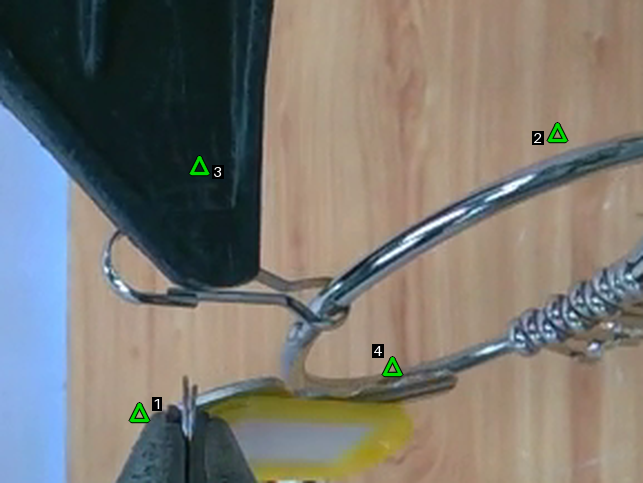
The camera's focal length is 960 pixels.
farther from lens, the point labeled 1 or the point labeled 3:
the point labeled 1
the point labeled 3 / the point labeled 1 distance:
0.536 metres
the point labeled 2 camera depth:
0.425 metres
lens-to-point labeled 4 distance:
0.483 metres
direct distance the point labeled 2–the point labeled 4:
0.137 metres
